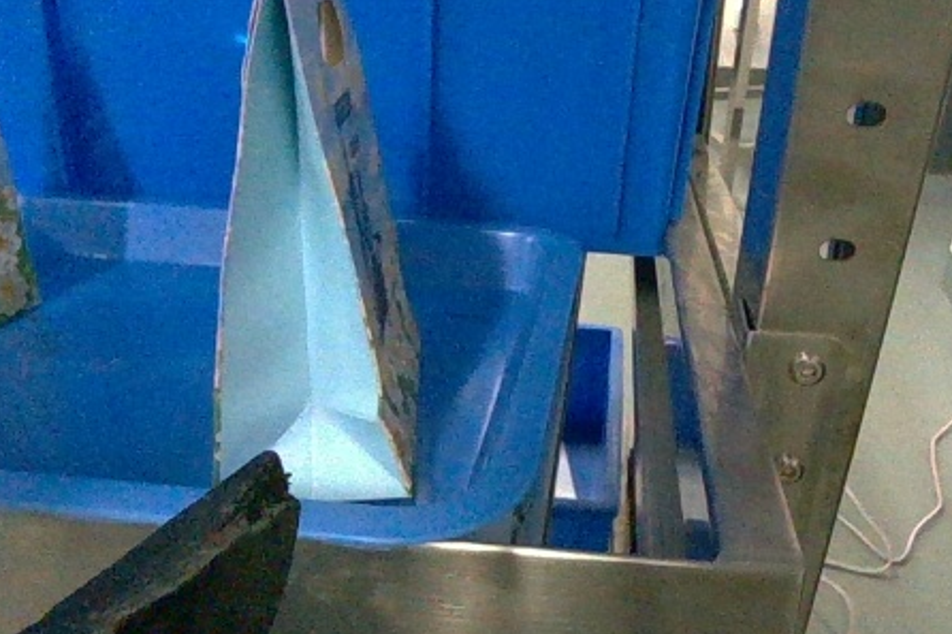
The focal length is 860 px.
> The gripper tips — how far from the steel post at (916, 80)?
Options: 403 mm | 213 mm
213 mm
